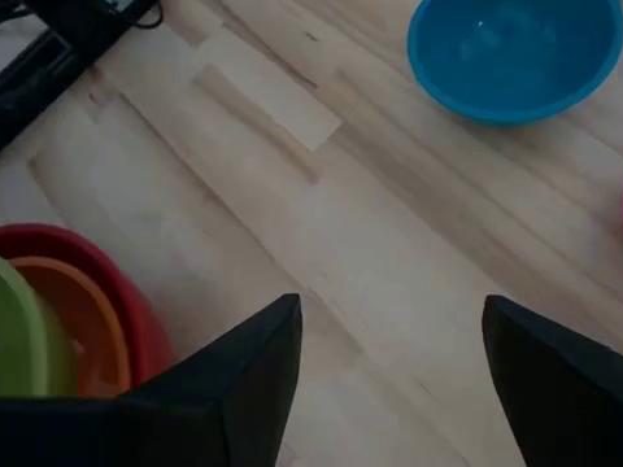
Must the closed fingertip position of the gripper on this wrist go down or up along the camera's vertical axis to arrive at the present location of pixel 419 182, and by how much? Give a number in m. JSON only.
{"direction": "up", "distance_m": 0.064}

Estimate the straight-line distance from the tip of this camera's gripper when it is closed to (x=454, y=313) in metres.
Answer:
0.235

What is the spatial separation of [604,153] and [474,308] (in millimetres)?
165

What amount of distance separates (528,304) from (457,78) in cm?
19.5

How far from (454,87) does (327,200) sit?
145 mm

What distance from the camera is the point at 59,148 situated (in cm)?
50.8

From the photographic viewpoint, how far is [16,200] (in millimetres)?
504

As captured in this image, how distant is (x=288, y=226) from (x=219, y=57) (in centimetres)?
22.0

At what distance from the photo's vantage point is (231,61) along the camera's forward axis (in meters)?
0.466

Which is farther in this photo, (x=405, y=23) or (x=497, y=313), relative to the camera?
(x=405, y=23)

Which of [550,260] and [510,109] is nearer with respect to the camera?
[550,260]

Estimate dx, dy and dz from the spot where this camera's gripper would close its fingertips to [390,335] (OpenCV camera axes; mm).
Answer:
(42, 62, 224)

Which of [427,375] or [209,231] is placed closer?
[427,375]

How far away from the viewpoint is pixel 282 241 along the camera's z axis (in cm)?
38.5

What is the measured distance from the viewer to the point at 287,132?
41.7cm

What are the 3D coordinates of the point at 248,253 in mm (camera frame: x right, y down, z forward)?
(-56, 18, 392)

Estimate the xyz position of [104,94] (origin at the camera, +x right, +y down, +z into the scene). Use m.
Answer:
(-0.239, -0.162, 0.512)

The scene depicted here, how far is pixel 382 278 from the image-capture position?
346 millimetres

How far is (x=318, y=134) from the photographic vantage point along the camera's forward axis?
40.6cm

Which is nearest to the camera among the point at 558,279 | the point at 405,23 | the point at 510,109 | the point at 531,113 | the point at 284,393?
the point at 284,393

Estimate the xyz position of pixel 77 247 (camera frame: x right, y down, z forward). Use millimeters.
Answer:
(-166, 10, 316)

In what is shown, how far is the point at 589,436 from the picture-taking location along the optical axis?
0.060 meters

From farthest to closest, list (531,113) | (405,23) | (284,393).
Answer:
(405,23) → (531,113) → (284,393)

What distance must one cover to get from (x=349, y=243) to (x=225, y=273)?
11.9cm

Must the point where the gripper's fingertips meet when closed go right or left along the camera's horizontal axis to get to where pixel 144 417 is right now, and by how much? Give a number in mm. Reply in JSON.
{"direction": "left", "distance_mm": 37}

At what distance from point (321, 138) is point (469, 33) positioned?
0.160m

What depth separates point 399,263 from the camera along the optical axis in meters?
0.345
